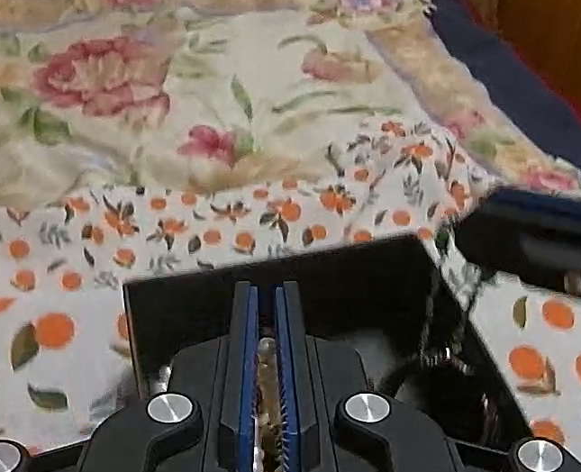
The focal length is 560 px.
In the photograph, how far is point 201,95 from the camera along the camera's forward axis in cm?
91.7

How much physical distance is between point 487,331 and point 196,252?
41.6cm

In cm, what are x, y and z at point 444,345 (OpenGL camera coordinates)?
(6.5, -4.7, -22.6)

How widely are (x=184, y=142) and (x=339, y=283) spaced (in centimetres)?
61.7

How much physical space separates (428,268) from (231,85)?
0.79 m

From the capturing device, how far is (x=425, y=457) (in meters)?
0.07

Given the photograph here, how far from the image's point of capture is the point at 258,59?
1021mm

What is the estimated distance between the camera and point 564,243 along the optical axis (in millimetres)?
132

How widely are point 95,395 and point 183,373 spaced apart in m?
0.16

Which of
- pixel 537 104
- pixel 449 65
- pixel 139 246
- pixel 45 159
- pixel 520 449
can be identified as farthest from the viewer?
pixel 449 65

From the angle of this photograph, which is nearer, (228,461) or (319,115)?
(228,461)

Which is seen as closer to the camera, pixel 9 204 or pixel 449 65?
pixel 9 204

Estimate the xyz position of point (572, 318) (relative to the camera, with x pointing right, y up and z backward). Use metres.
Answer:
(0.162, -0.052, -0.289)

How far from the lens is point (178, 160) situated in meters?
0.78

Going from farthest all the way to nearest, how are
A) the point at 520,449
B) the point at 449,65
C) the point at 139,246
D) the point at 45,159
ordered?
the point at 449,65 > the point at 45,159 > the point at 139,246 > the point at 520,449

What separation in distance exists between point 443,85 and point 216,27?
48.5 centimetres

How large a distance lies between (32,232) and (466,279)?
44.4 cm

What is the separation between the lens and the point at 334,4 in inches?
48.10

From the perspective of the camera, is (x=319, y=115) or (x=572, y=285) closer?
(x=572, y=285)

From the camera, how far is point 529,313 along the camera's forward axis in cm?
29.0

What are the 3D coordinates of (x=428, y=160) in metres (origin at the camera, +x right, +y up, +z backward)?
(0.168, 0.089, -0.657)

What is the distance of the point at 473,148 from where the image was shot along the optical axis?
845mm

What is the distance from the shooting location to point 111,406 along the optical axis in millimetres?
232
